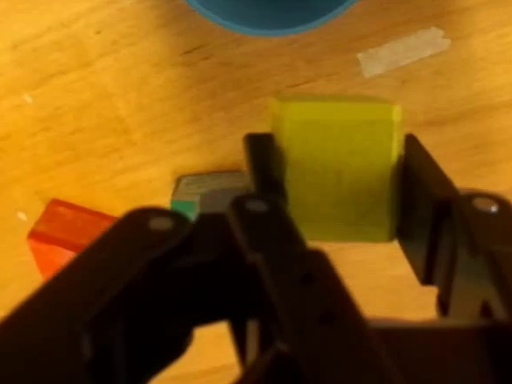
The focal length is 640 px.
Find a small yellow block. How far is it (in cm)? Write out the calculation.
Location: (336, 133)
Opposite edges: (337, 97), (337, 241)
Span in the image = 241 - 97 = 144 px
True span: about 3.4 cm
Depth = focal length * true span / span in the image = 640 * 3.4 / 144 = 15.1 cm
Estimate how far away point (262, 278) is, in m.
0.10
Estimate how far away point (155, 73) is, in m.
0.31
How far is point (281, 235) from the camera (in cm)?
11.5
